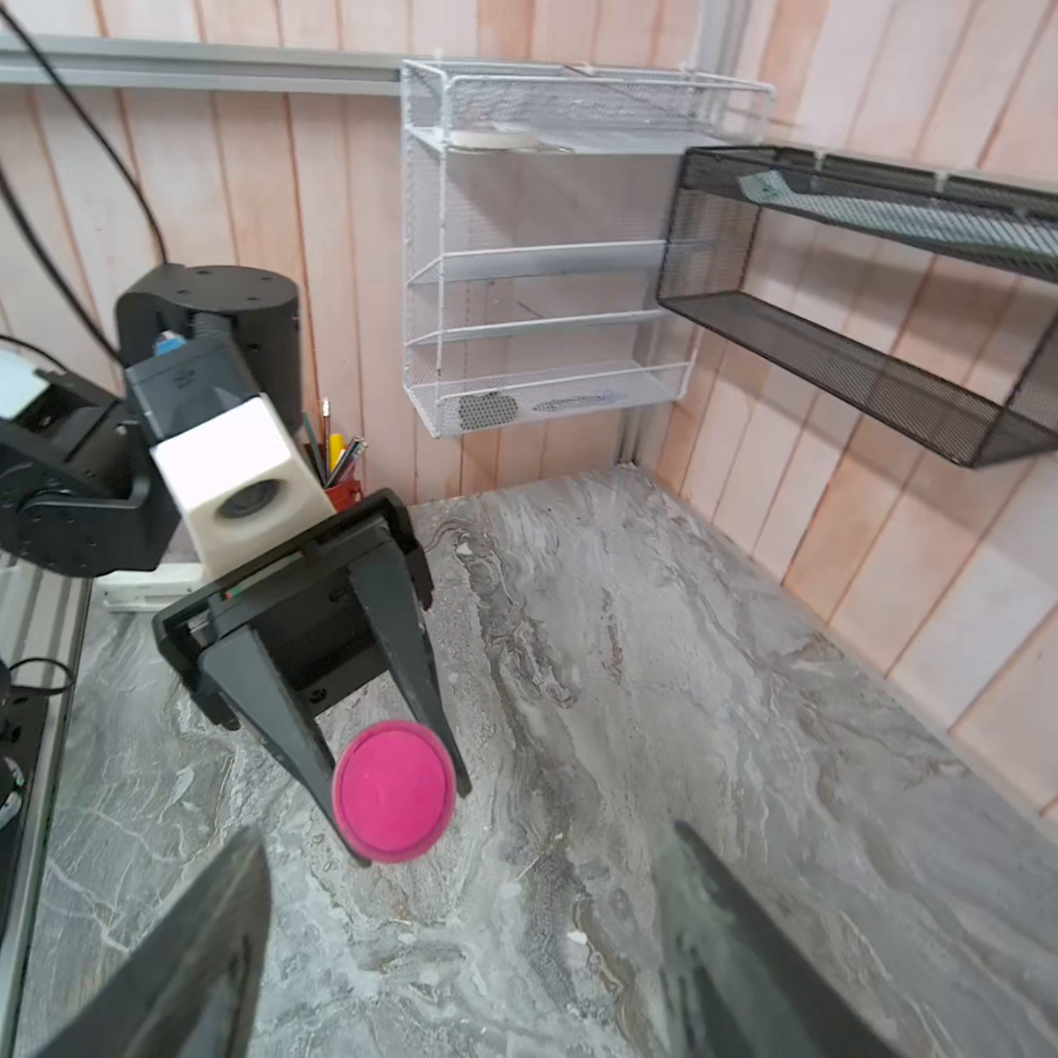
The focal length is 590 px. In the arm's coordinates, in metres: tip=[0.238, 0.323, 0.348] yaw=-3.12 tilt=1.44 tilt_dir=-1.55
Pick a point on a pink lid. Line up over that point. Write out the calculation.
Pink lid: pixel (392, 784)
Spot straight below the gripper: below the image
Gap right in the image ≈ -0.019 m
Gap up in the image ≈ 0.043 m
Image right, in the arm's axes = (cos(yaw), sin(yaw)) = (cos(-3.12), sin(-3.12)) = (-1.000, -0.022)
Image up, in the arm's axes = (-sin(yaw), cos(yaw)) = (0.022, -1.000)
Move = gap right × image right + gap up × image up = -0.019 × (-1.000, -0.022) + 0.043 × (0.022, -1.000) = (0.020, -0.043) m
New position = tip + move = (0.238, 0.323) + (0.020, -0.043) = (0.258, 0.280) m
Distance to move = √(0.020² + (-0.043)²) = 0.047 m
Lined up before moving (within 0.02 m)? 0.047 ≥ 0.02, so no
